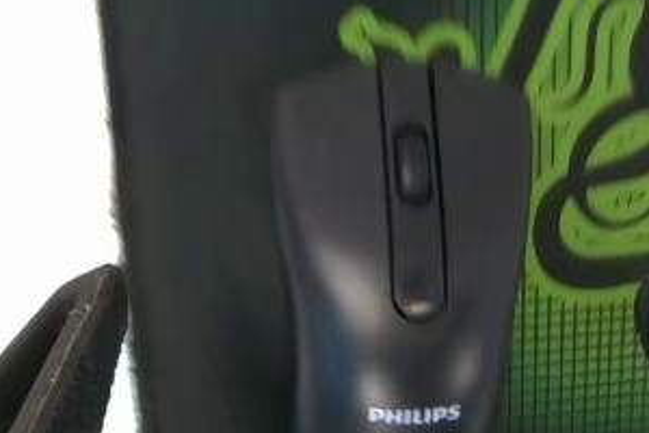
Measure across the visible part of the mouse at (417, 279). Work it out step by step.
Physical span ≈ 5.2 cm
Edges: (286, 279), (520, 279)
Span in pixels = 520 - 286 = 234 px
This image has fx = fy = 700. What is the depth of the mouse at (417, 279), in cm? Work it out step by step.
Distance from the camera = focal length × physical span / span in pixels = 700 × 5.2 / 234 = 15.6 cm
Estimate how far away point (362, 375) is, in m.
0.151
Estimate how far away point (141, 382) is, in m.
0.180
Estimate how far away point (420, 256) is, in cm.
14.8
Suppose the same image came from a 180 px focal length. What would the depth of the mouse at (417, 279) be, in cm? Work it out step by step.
Distance from the camera = focal length × physical span / span in pixels = 180 × 5.2 / 234 = 4.0 cm
